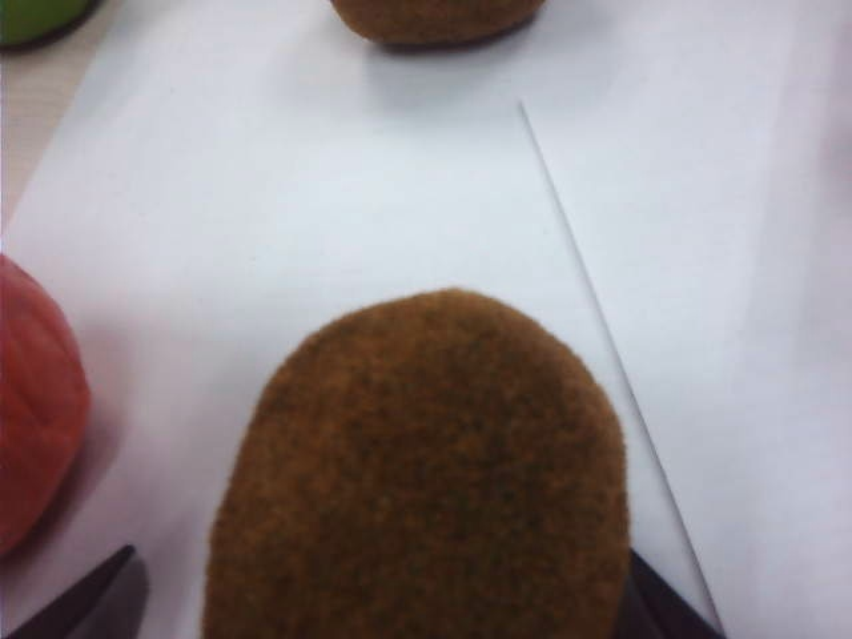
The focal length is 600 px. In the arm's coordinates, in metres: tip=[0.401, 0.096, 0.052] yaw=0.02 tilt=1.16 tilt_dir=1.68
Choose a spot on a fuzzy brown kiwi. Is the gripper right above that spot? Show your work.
Fuzzy brown kiwi: pixel (426, 479)
Where the gripper would land: (377, 553)
Gap right in the picture ≈ 0.014 m
Gap up in the picture ≈ 0.001 m
Picture right, in the arm's axes = (cos(yaw), sin(yaw)) = (cos(0.02), sin(0.02)) = (1.000, 0.020)
Picture up, in the arm's axes = (-sin(yaw), cos(yaw)) = (-0.020, 1.000)
Move = gap right × picture right + gap up × picture up = 0.014 × (1.000, 0.020) + 0.001 × (-0.020, 1.000) = (0.014, 0.001) m
Target = tip + move = (0.401, 0.096) + (0.014, 0.001) = (0.415, 0.097) m
Distance to move = √(0.014² + 0.001²) = 0.014 m
Lined up (within 0.02 m)? 0.014 < 0.02, so yes
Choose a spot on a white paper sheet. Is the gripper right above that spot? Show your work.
White paper sheet: pixel (332, 199)
Where the gripper would land: (377, 553)
Gap right in the picture ≈ -0.024 m
Gap up in the picture ≈ 0.097 m
Picture right, in the arm's axes = (cos(yaw), sin(yaw)) = (cos(0.02), sin(0.02)) = (1.000, 0.020)
Picture up, in the arm's axes = (-sin(yaw), cos(yaw)) = (-0.020, 1.000)
Move = gap right × picture right + gap up × picture up = -0.024 × (1.000, 0.020) + 0.097 × (-0.020, 1.000) = (-0.026, 0.097) m
Target = tip + move = (0.401, 0.096) + (-0.026, 0.097) = (0.375, 0.193) m
Distance to move = √((-0.026)² + 0.097²) = 0.100 m
Lined up (within 0.02 m)? 0.100 ≥ 0.02, so no
